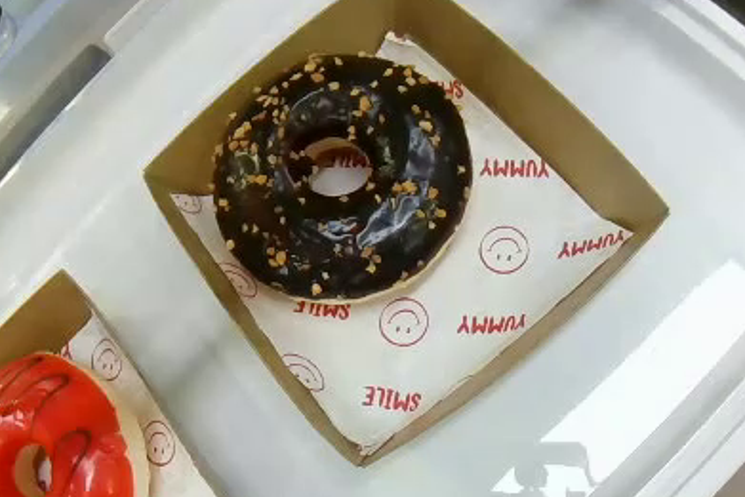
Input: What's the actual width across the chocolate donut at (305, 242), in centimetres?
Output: Maybe 9.0 cm.
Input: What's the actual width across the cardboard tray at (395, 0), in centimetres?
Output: Maybe 13.9 cm.
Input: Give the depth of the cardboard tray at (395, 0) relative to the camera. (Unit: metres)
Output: Looks like 0.246 m.
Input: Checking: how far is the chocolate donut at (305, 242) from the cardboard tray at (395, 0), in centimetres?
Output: The distance is about 10.7 cm.
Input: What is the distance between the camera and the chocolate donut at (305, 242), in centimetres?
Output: I'd estimate 22.7 cm.
